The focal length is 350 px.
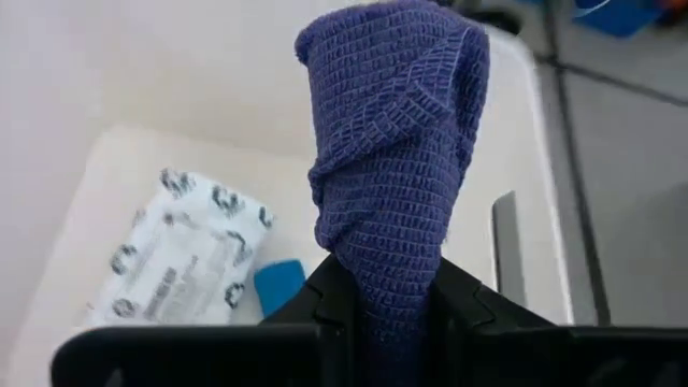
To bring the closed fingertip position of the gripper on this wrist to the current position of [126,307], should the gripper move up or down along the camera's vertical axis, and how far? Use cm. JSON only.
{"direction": "down", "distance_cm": 7.9}

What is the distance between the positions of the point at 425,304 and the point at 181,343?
54 millimetres

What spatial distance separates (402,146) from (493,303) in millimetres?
36

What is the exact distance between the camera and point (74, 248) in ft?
1.034

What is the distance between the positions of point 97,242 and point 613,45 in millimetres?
2689

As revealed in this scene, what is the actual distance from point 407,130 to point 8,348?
374 mm

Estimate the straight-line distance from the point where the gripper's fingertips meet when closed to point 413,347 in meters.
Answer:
0.035

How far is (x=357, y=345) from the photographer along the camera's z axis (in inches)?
3.10

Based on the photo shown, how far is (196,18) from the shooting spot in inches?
8.62

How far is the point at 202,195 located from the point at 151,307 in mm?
114

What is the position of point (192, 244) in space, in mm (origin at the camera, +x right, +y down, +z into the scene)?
(-149, 47, 337)

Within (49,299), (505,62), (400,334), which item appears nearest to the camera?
(400,334)

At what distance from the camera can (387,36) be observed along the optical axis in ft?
0.256

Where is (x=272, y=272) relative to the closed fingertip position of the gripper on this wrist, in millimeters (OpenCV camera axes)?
(-82, 56, 231)

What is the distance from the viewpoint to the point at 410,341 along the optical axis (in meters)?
0.077

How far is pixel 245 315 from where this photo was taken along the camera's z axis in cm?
33.1

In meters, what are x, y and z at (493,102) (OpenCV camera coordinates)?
(0.110, -0.069, 0.257)

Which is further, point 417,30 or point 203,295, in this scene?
point 203,295

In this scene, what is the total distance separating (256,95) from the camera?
11.15 inches

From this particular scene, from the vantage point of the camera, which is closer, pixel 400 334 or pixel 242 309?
pixel 400 334

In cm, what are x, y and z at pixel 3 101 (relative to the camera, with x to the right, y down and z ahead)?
(-22.5, -6.2, 22.7)

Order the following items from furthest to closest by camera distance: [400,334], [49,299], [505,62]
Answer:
[49,299], [505,62], [400,334]

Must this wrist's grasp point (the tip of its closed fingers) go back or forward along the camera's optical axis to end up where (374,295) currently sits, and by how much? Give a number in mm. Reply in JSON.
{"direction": "back", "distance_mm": 33}

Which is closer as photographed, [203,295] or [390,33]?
[390,33]

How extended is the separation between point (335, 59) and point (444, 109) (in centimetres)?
2.8

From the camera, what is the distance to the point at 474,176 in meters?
0.273

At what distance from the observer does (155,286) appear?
315 millimetres
